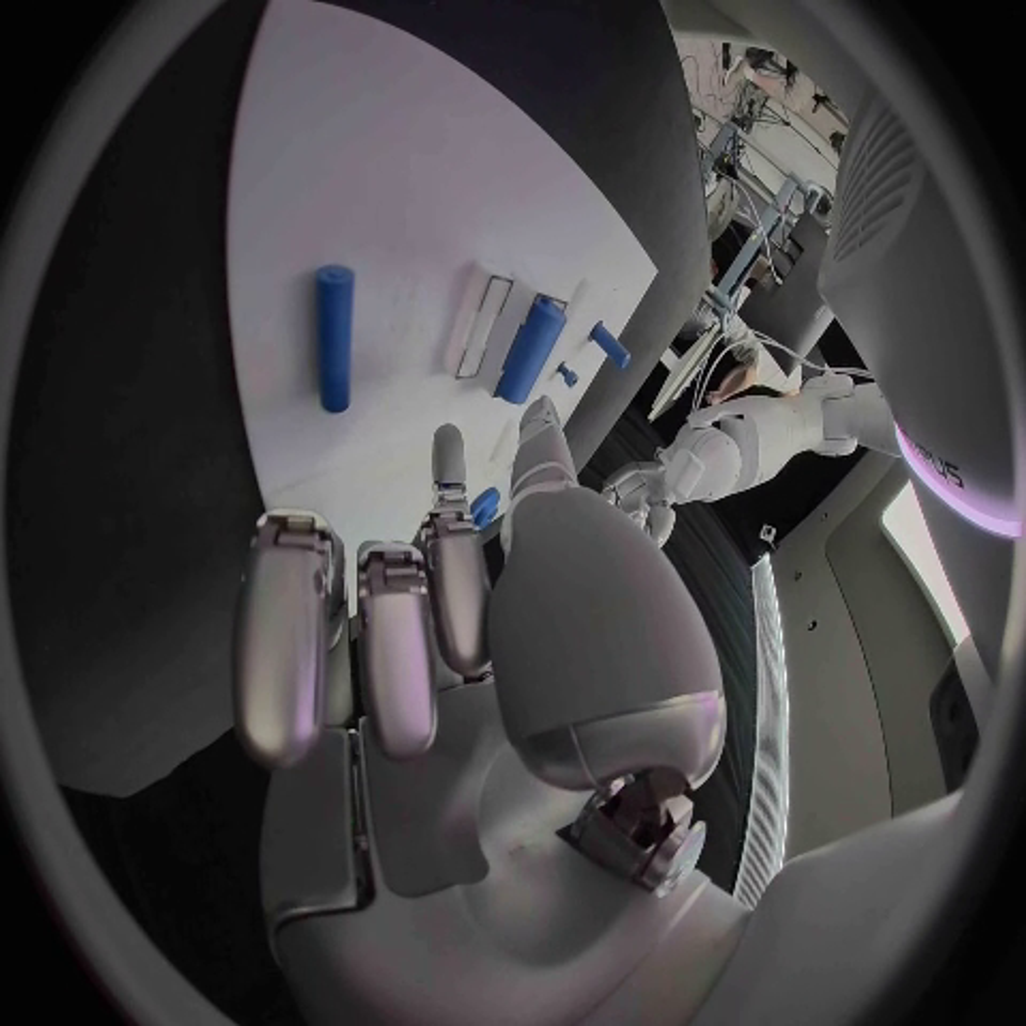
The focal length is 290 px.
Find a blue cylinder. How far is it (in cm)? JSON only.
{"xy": [336, 283], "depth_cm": 7.6}
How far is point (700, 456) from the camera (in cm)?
31.9
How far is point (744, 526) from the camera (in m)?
2.341
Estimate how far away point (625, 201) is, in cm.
15.8
